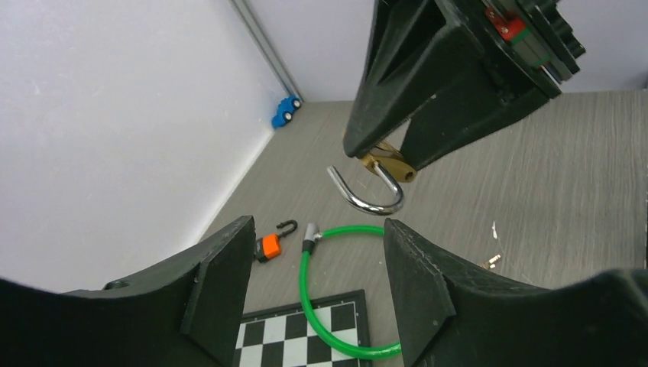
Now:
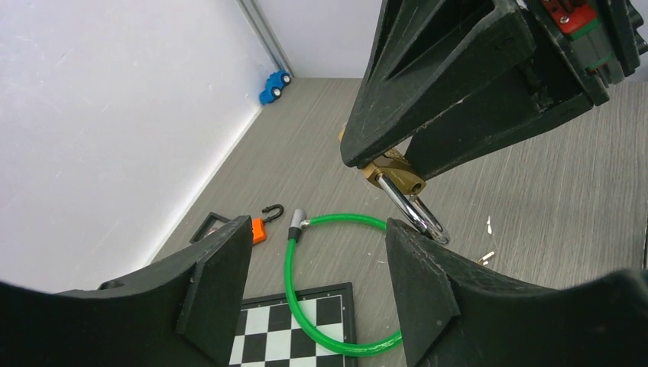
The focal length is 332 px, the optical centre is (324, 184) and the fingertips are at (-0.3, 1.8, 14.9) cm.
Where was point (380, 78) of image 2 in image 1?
[373, 84]
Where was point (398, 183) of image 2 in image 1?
[392, 171]
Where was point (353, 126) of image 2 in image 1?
[352, 124]
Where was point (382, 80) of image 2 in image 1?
[374, 85]
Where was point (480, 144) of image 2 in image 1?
[459, 136]
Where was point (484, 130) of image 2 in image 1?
[462, 123]
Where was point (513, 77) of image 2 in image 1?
[481, 79]
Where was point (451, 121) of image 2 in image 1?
[434, 117]
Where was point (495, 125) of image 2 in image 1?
[470, 118]
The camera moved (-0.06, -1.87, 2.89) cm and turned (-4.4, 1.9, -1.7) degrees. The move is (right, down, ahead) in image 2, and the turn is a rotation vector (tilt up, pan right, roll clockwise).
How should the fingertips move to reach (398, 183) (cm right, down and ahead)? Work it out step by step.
Same point in image 1: (392, 171)
Lens distortion: small
With the camera's turn undone = (392, 171) rotated by (4.4, -1.9, 1.7) degrees = (382, 147)
Disparity in y = 147 - 183 = -36 px
Pixels from centre = 147 - 184 = -37 px
Depth = (focal length * move down - pixels from centre * move ahead) / disparity = (332 * (-1.87) - (-37) * 2.89) / (-36) = (-620.84 - (-106.93)) / (-36) = -513.91 / (-36) = 14.3 cm
Right of the camera = (x - centre x) * depth / focal length = (398 - 324) * 14.3 / 332 = 3.2 cm
Down from the camera = (y - centre y) * depth / focal length = (183 - 184) * 14.3 / 332 = 0.0 cm
From the fingertips = (right, down, depth) - fingertips = (3.2, 0.0, 14.3) - (-0.3, 1.8, 14.9) = (3.5, -1.8, -0.6) cm
Between the fingers? maybe
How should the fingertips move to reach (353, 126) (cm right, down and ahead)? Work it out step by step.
Same point in image 1: (352, 124)
Lens distortion: small
With the camera's turn undone = (352, 124) rotated by (4.4, -1.9, 1.7) degrees = (343, 98)
Disparity in y = 98 - 126 = -28 px
Pixels from centre = 98 - 184 = -86 px
Depth = (focal length * move down - pixels from centre * move ahead) / disparity = (332 * (-1.87) - (-86) * 2.89) / (-28) = (-620.84 - (-248.54)) / (-28) = -372.3 / (-28) = 13.3 cm
Right of the camera = (x - centre x) * depth / focal length = (353 - 324) * 13.3 / 332 = 1.2 cm
Down from the camera = (y - centre y) * depth / focal length = (126 - 184) * 13.3 / 332 = -2.3 cm
From the fingertips = (right, down, depth) - fingertips = (1.2, -2.3, 13.3) - (-0.3, 1.8, 14.9) = (1.5, -4.1, -1.6) cm
Between the fingers? no
